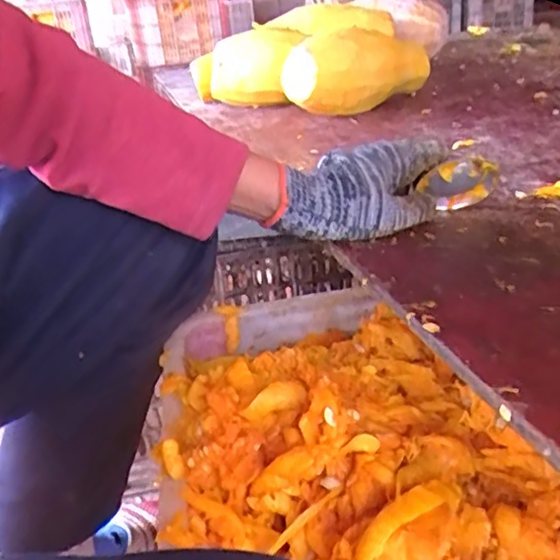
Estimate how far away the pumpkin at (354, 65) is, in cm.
80.1
